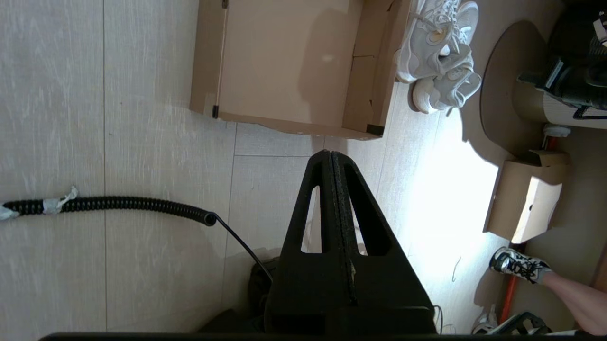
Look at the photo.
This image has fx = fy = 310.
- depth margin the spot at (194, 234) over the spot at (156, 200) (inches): 2.9
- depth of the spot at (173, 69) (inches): 18.0
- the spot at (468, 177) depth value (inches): 37.9
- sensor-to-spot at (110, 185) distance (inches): 18.1
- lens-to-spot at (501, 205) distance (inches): 40.8
